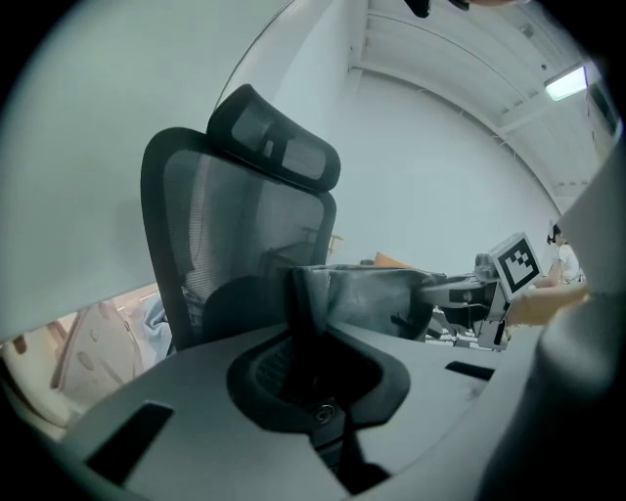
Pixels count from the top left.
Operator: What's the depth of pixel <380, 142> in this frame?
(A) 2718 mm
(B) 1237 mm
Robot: (B)
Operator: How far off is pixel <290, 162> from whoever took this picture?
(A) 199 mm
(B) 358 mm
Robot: (B)
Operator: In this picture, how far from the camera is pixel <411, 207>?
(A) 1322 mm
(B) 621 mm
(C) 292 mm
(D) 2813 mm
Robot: (A)
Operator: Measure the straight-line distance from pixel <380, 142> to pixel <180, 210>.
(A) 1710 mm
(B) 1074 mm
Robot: (A)
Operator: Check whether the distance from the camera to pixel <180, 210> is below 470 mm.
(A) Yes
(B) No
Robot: (A)
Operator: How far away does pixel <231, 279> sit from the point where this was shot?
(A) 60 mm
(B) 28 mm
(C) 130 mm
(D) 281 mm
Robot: (D)
